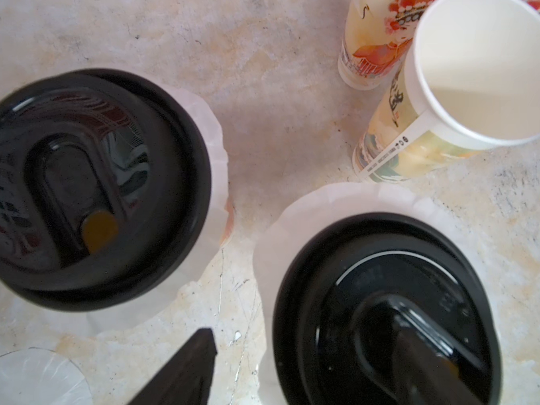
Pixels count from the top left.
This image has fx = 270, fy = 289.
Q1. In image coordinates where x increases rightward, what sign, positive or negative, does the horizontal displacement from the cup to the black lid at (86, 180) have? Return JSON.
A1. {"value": "negative"}

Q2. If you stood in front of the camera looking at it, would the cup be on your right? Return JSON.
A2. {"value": "no"}

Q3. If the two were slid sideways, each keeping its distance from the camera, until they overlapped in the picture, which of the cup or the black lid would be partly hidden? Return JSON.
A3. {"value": "the cup"}

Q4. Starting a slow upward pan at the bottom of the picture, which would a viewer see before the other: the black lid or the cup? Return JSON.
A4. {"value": "the black lid"}

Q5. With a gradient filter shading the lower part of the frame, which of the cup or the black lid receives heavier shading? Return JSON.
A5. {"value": "the black lid"}

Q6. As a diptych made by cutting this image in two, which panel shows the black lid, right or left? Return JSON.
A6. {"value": "left"}

